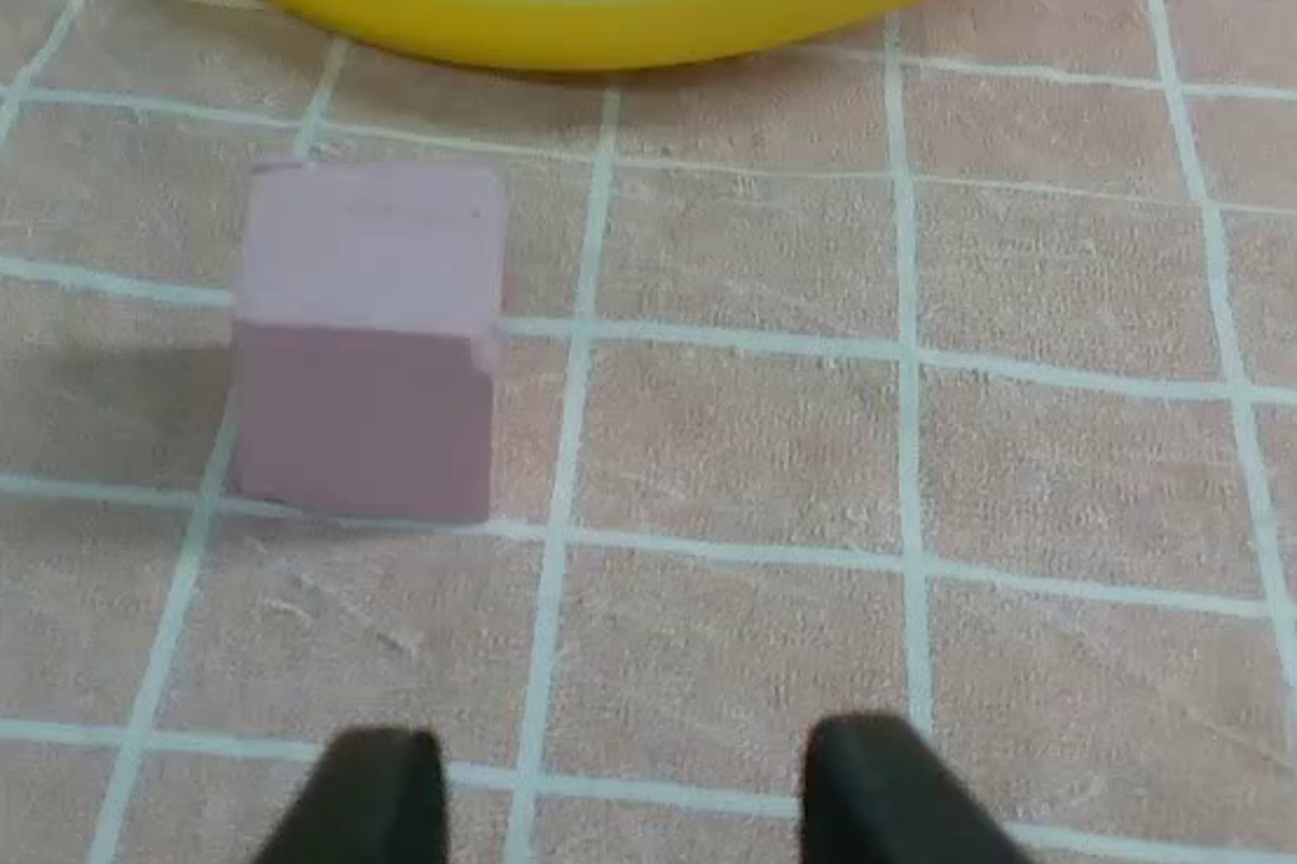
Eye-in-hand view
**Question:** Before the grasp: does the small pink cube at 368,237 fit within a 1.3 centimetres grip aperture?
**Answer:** no

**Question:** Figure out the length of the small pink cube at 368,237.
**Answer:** 4.7 centimetres

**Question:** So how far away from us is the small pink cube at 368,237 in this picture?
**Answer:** 27.4 centimetres

